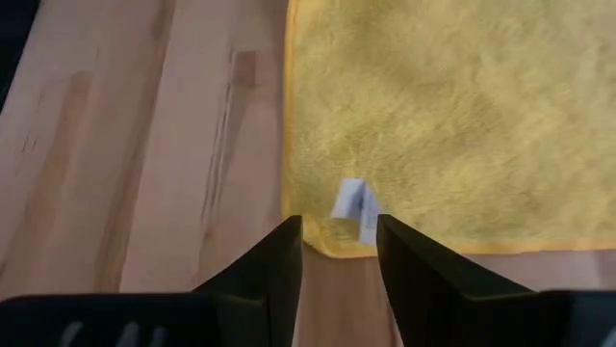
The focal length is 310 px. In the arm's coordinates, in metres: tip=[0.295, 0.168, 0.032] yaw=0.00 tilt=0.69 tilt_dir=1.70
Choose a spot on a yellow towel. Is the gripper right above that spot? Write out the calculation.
Yellow towel: at (449, 93)
Where the gripper would land: (341, 241)
Offset right in the picture ~ 0.060 m
Offset up in the picture ~ 0.077 m
Picture right, in the arm's axes = (cos(yaw), sin(yaw)) = (cos(0.00), sin(0.00)) = (1.000, 0.000)
Picture up, in the arm's axes = (-sin(yaw), cos(yaw)) = (0.000, 1.000)
Move = offset right * picture right + offset up * picture up = 0.060 * (1.000, 0.000) + 0.077 * (0.000, 1.000) = (0.060, 0.077) m
Goal = tip + move = (0.295, 0.168) + (0.060, 0.077) = (0.355, 0.245) m
Distance to move = sqrt(0.060**2 + 0.077**2) = 0.098 m
Lined up (within 0.02 m)? 0.098 >= 0.02, so no
